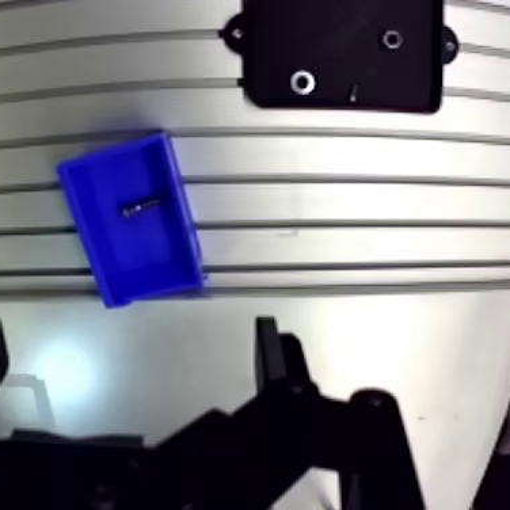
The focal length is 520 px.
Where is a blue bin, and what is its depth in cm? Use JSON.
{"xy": [122, 185], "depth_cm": 53.4}
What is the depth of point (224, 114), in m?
0.508
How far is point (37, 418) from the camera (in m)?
0.643
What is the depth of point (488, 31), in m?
0.465
